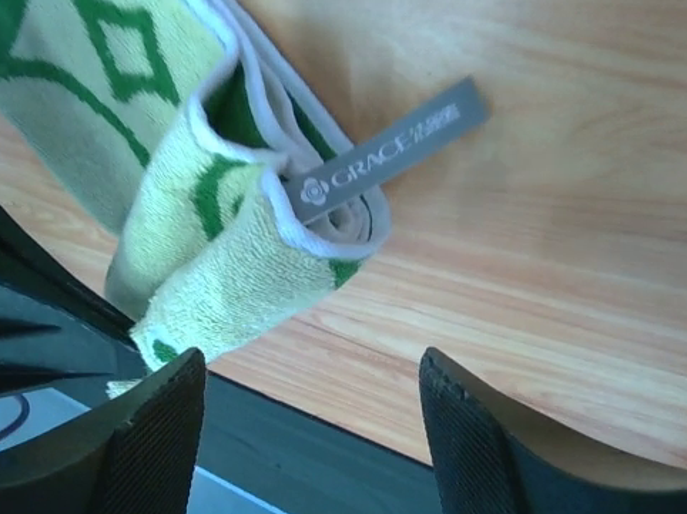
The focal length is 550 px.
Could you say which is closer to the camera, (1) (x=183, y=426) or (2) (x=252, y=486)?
(1) (x=183, y=426)

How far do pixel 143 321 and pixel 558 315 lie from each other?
144 millimetres

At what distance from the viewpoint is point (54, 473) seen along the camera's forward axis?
63 millimetres

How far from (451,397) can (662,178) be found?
8.3 cm

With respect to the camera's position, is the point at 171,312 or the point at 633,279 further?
the point at 171,312

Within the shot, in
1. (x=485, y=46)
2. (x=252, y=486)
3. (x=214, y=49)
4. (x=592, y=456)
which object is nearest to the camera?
(x=592, y=456)

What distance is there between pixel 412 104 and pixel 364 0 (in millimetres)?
32

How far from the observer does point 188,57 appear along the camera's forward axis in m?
0.182

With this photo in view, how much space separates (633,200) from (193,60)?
140 mm

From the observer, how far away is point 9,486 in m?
0.053

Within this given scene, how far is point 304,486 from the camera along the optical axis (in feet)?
1.100

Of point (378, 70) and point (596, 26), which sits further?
point (378, 70)

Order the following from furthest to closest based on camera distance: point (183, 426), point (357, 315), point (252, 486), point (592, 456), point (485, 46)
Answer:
point (252, 486), point (357, 315), point (485, 46), point (183, 426), point (592, 456)

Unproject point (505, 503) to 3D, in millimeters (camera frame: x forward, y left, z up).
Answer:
(82, -24, -37)

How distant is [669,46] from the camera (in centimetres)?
12.9

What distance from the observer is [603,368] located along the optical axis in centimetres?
18.7

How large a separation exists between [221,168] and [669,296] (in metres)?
0.136

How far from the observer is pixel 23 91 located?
0.748 ft

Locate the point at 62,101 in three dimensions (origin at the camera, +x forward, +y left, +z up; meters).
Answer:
(0.224, 0.116, 0.064)

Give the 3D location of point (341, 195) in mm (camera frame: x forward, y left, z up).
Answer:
(154, 1, 17)

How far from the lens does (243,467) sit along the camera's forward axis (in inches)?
14.34

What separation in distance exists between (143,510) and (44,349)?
128 mm

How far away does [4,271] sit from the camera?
6.98 inches
